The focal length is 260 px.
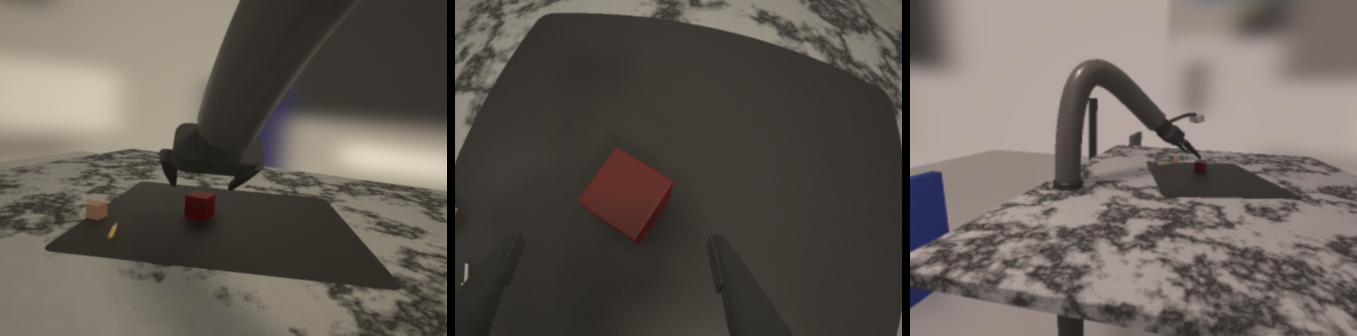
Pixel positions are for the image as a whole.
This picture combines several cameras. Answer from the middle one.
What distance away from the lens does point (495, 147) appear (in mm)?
205

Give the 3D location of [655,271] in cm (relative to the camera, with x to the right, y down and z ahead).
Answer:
(-1.6, 7.6, 18.1)

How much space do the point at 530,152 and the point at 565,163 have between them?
0.125ft

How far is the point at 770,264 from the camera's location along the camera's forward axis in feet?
0.618

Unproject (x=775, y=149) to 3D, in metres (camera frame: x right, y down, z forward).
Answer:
(0.088, -0.017, 0.225)

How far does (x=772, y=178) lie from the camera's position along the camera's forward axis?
0.214 m

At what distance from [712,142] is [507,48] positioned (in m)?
0.276

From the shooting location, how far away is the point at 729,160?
0.217 metres

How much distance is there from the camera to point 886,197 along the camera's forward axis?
21.8 centimetres

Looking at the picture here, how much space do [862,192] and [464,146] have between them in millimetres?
409

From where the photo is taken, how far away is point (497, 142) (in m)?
0.208

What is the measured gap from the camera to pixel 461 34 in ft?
0.883

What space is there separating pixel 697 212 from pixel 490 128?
0.217m

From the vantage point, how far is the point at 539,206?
19.0 cm
